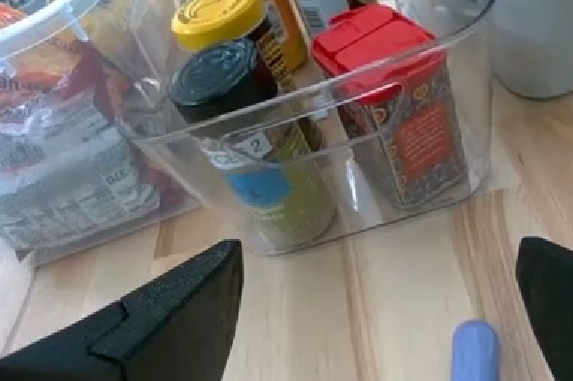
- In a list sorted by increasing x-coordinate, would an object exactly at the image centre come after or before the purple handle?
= before
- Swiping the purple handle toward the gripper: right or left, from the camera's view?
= left
